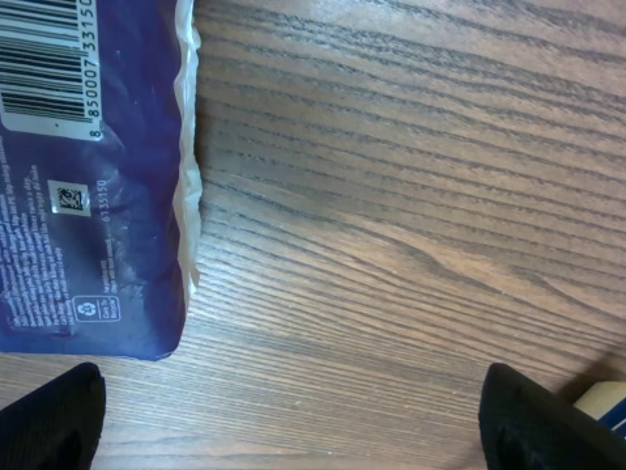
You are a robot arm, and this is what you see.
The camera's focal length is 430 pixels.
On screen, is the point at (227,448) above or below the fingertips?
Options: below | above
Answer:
below
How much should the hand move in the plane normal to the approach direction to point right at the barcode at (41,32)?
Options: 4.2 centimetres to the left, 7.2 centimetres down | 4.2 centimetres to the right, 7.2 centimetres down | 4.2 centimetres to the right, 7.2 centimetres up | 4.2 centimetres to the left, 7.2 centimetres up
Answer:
4.2 centimetres to the left, 7.2 centimetres up
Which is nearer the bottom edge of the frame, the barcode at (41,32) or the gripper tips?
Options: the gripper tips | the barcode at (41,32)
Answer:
the gripper tips
